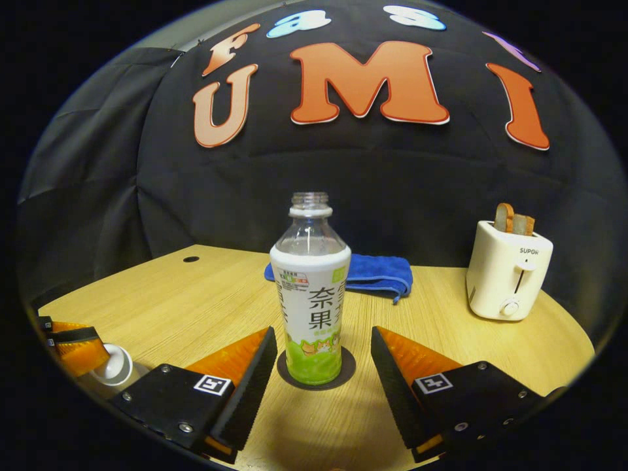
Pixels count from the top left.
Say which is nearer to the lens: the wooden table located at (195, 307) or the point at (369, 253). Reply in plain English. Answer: The wooden table located at (195, 307) is nearer.
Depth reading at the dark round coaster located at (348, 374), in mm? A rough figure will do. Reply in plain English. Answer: The depth is 188mm.
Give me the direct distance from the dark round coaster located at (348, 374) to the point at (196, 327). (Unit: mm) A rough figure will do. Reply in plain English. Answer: Estimated: 239mm.
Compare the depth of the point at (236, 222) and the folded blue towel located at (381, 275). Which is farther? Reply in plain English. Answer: Probably the point at (236, 222).
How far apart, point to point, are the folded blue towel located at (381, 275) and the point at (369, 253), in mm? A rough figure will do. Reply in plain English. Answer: Estimated: 121mm.
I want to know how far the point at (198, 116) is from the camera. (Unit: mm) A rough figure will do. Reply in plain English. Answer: Somewhere near 534mm.
